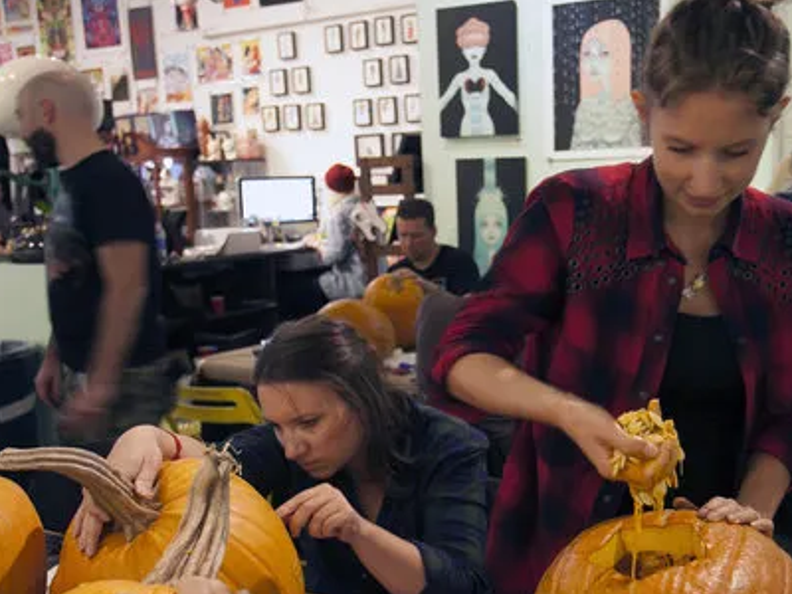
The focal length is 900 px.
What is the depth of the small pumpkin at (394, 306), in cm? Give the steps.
Opposite edges: (405, 269), (405, 350)
Real size ≈ 37.8 cm
Apparent size = 350 − 269 = 81 px
Distance = focal length × real size ÷ apparent size = 900 × 37.8 ÷ 81 = 420.0 cm
